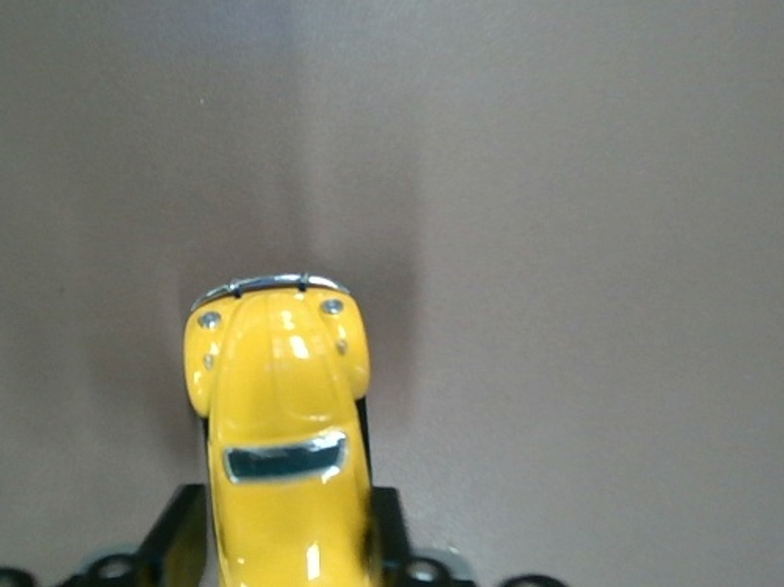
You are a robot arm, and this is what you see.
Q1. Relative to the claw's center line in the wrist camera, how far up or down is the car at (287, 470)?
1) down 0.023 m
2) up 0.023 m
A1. 2)

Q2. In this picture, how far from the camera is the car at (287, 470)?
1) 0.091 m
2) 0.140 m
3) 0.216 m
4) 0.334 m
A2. 2)

